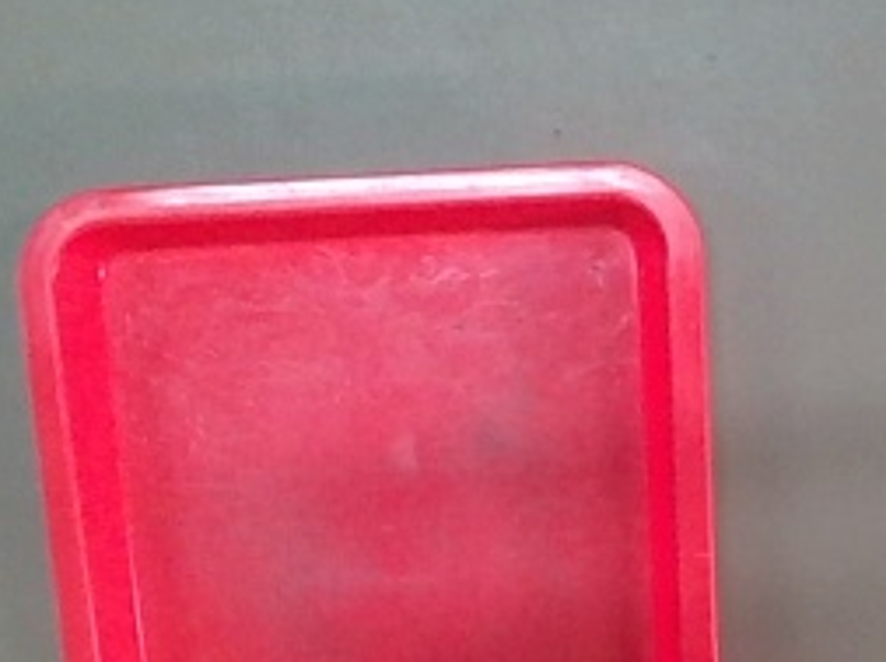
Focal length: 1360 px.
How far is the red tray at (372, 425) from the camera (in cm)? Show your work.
Actual size ~ 26.4 cm
Edge pixels: (59, 592), (713, 556)
Size in the image = sqrt((713 - 59)**2 + (592 - 556)**2) = 655 px
Depth = focal length * actual size / size in the image = 1360 * 26.4 / 655 = 54.8 cm
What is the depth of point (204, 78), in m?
0.536
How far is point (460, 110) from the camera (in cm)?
54.1
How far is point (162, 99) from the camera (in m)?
0.538
